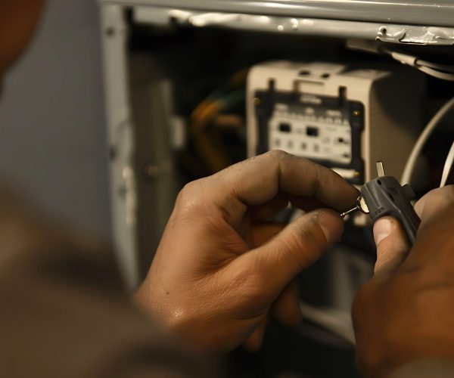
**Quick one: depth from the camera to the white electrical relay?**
It's about 85.5 cm away.

